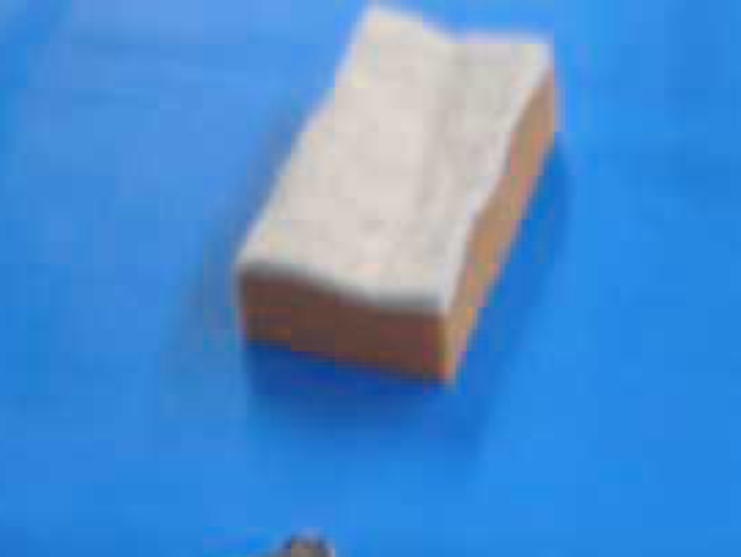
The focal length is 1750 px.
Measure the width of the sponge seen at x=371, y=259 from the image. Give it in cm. 6.0
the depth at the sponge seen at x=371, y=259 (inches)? 16.8
